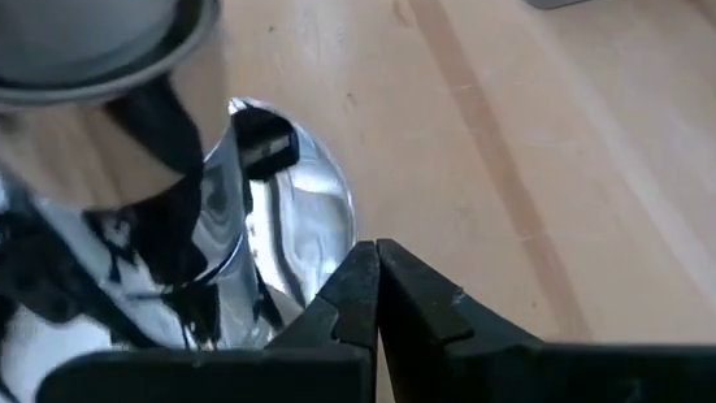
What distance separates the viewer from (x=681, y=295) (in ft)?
0.433

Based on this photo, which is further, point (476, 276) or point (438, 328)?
point (476, 276)

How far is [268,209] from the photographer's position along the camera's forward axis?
13.8 cm

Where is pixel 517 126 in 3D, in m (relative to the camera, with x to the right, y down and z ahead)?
(0.060, -0.028, 0.162)

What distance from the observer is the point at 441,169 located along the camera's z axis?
15.5cm

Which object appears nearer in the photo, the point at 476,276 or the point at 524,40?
the point at 476,276

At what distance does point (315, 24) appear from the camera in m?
0.192

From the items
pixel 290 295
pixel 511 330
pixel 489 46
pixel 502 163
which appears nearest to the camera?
pixel 511 330

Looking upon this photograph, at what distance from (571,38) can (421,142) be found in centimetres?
8.5

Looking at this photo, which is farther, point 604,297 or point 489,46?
point 489,46

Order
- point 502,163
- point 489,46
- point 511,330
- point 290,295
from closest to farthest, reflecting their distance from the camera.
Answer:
point 511,330
point 290,295
point 502,163
point 489,46

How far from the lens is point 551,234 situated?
0.142 m

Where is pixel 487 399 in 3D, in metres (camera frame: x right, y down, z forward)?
(0.014, 0.021, 0.047)

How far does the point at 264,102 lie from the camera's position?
171 millimetres

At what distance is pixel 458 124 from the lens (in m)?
0.164

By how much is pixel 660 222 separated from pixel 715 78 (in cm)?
7.3

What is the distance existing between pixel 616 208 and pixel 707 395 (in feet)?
0.403

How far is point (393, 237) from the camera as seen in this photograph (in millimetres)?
143

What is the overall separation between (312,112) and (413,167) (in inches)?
1.83

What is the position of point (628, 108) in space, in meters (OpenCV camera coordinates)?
(0.102, -0.035, 0.165)

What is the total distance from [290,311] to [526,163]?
9.7 centimetres

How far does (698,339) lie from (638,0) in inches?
5.80

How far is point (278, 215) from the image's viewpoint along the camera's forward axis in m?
0.138
